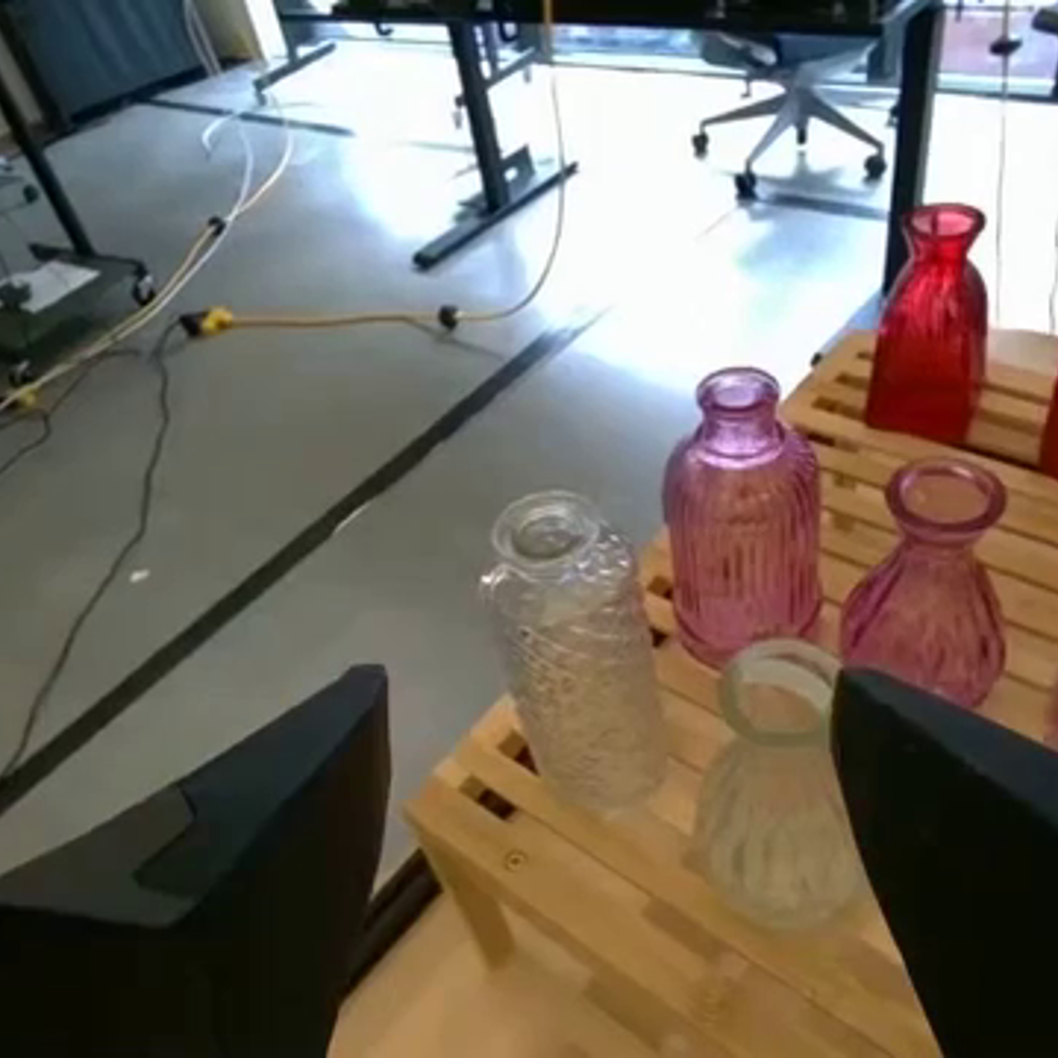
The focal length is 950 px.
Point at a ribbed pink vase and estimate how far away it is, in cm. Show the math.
Position in the image: (739, 474)
Opposite edges: (668, 518), (818, 514)
Apparent size = sqrt((818 - 668)^2 + (518 - 514)^2) = 150 px
True size ≈ 5.9 cm
Depth = focal length * true size / apparent size = 950 * 5.9 / 150 = 37.4 cm
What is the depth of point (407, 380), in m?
2.523
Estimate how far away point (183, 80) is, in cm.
472.8
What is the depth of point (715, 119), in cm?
318.8
